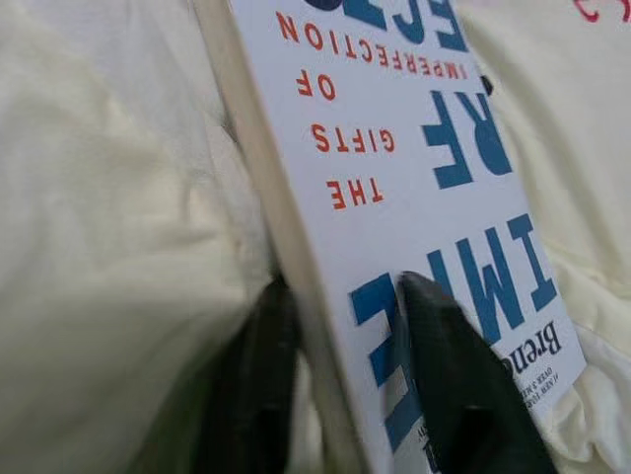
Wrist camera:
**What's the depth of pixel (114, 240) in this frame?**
about 0.07 m

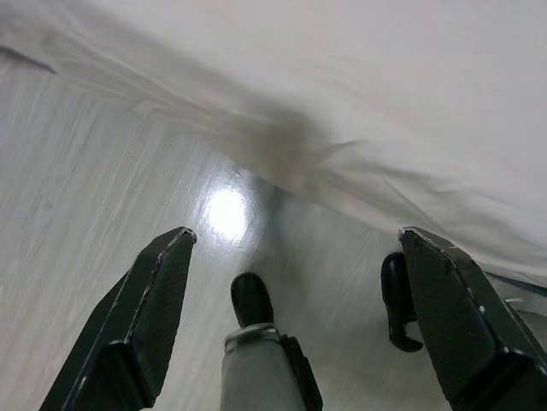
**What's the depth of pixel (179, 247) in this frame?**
about 0.10 m

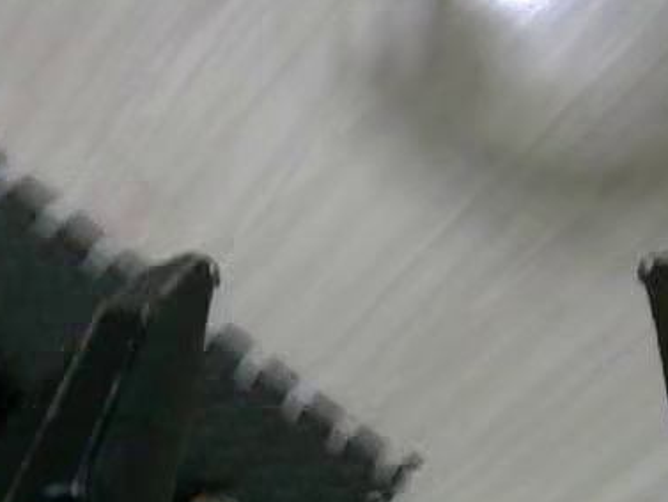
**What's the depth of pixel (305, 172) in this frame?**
about 0.59 m

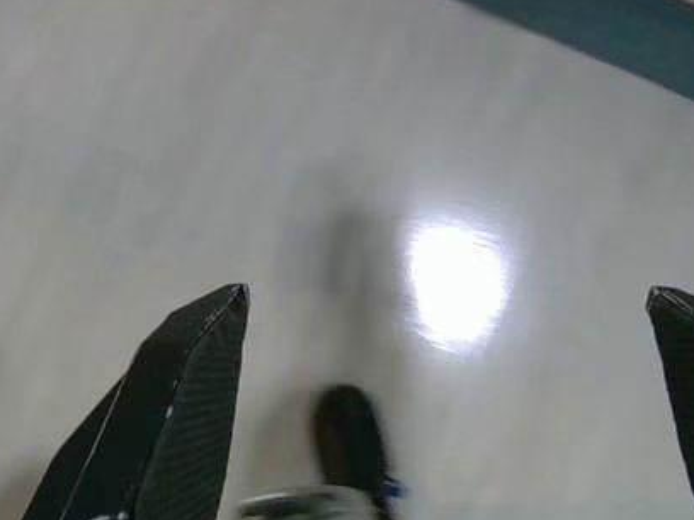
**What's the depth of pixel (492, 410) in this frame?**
about 0.65 m

